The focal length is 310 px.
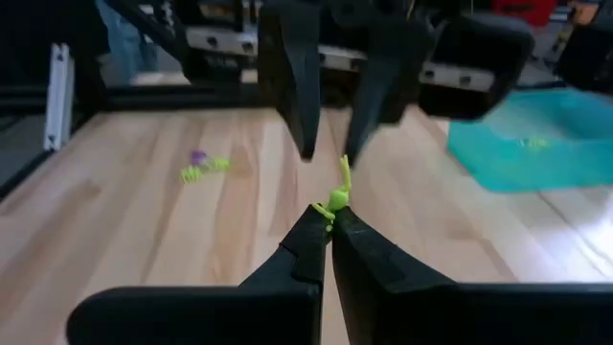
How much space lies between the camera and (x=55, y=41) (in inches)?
17.11

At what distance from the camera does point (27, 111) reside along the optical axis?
19.40 inches

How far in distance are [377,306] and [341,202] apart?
0.148 ft

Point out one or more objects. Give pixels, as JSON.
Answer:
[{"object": "yellow-green spiky plastic trinket", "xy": [337, 195]}]

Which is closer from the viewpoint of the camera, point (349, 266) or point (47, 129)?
point (349, 266)

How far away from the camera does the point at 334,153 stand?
40.8 centimetres

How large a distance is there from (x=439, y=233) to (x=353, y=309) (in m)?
0.247

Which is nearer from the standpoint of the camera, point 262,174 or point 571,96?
point 262,174

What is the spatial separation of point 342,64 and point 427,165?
0.261 m

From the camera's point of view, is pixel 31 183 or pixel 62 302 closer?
pixel 62 302

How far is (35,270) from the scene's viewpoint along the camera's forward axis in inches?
10.24

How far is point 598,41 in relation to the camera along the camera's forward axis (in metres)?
2.481

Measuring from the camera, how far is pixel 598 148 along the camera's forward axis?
1.032ft

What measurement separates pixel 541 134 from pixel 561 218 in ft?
0.609

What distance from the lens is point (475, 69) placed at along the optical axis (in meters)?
0.169

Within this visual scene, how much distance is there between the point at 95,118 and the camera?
1.622 ft

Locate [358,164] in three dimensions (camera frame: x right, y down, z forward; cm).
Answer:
(6.8, -0.7, 39.0)

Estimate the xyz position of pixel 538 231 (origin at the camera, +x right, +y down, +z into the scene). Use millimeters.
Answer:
(227, 59, 298)
